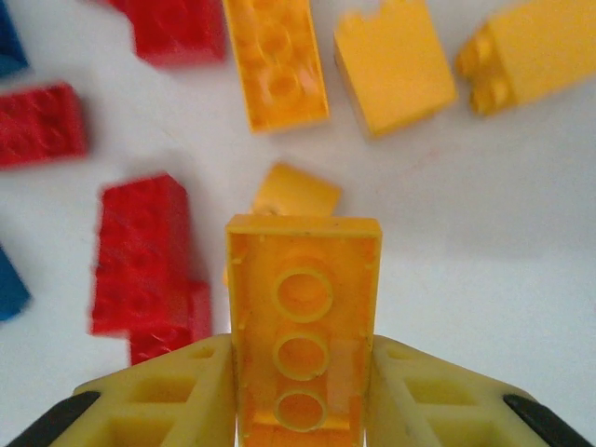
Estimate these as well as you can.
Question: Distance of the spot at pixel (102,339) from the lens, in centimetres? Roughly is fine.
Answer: The spot at pixel (102,339) sits about 19 cm away.

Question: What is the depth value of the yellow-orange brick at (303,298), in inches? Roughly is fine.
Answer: Close to 3 in.

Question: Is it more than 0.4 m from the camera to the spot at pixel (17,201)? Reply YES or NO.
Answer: NO

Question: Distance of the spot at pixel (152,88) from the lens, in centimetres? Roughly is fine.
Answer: Somewhere near 17 cm.

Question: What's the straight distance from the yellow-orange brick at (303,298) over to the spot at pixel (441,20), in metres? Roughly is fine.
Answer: About 0.13 m apart.

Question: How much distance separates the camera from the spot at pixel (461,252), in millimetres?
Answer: Estimated at 159 mm.

